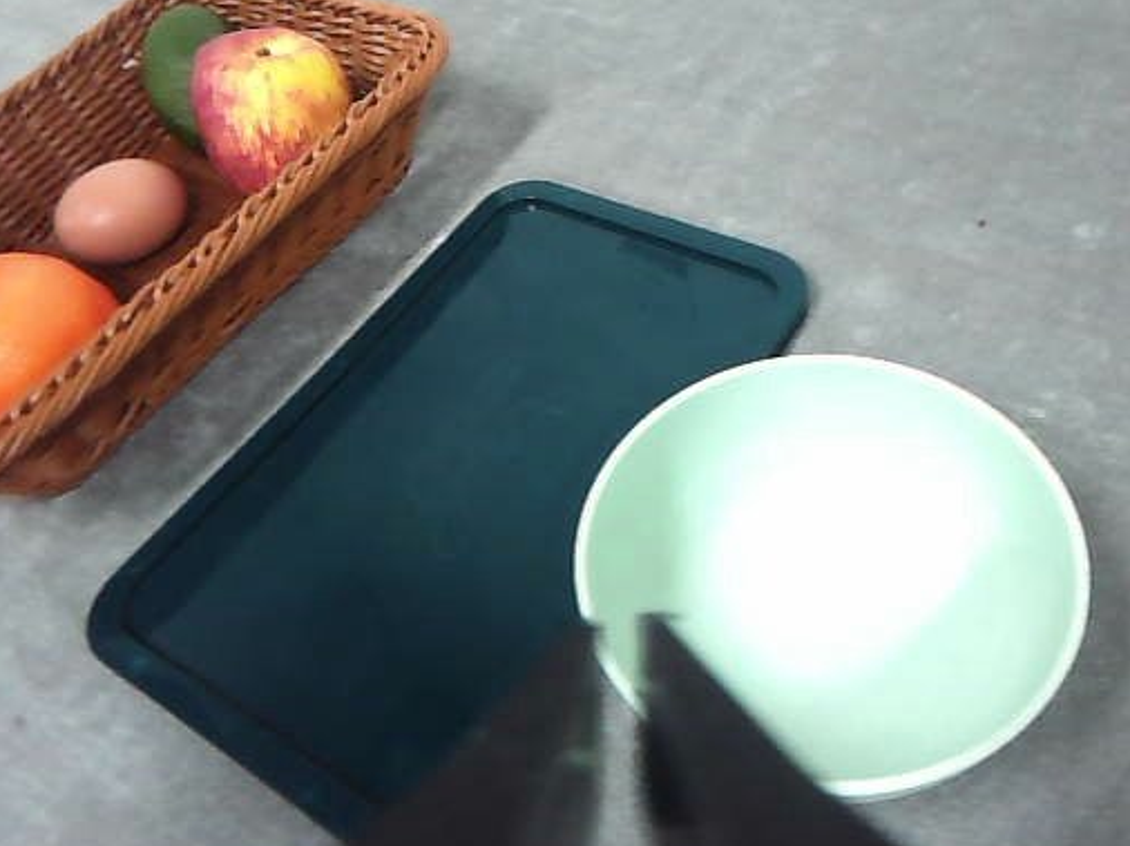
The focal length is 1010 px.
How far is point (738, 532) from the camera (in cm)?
34.7
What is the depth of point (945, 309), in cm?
39.6
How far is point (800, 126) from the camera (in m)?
0.478
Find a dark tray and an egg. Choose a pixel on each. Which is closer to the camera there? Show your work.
Dark tray: pixel (362, 579), depth: about 35.4 cm
Egg: pixel (123, 208), depth: about 44.0 cm
Depths: 35.4 < 44.0
Closer: dark tray
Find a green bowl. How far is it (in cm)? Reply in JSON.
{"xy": [845, 527], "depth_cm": 34.6}
